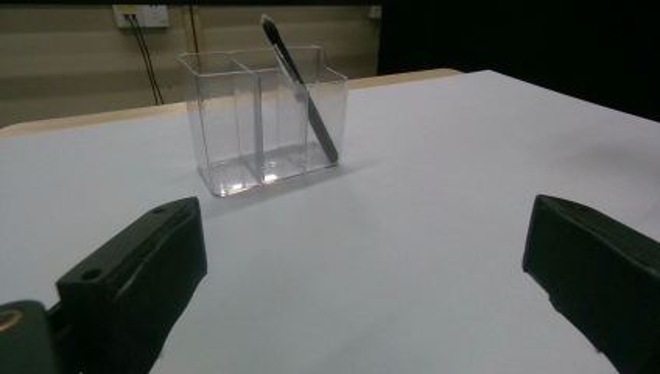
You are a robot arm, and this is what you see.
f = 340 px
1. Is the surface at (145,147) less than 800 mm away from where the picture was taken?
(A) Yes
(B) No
(A)
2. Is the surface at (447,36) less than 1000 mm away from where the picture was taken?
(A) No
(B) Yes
(A)
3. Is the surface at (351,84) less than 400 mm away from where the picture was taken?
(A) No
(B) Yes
(A)
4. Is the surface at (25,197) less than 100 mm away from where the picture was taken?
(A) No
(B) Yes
(A)
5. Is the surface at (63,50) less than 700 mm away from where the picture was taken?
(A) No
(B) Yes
(A)
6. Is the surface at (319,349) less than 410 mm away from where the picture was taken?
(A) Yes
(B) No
(A)
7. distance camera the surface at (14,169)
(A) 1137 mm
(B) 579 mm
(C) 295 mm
(C)
